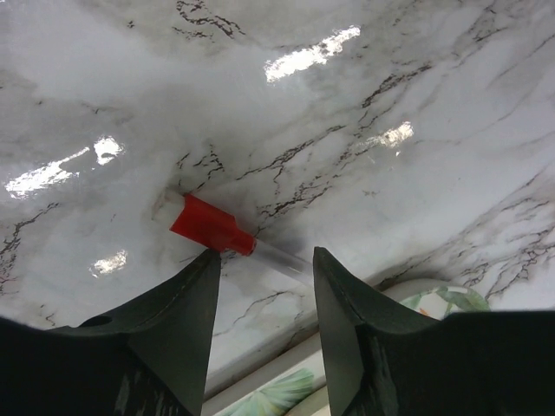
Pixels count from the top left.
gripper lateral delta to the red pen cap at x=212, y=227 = Left 2.0 cm.
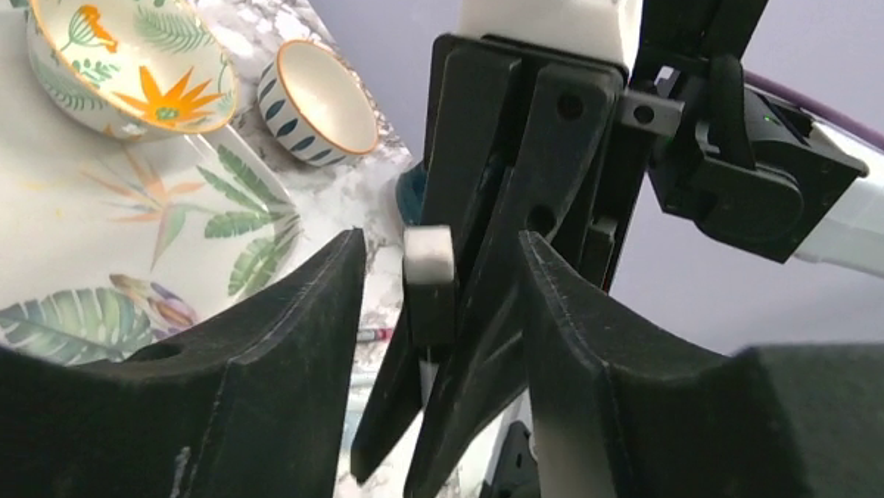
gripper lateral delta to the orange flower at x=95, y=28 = Left 22.0 cm.
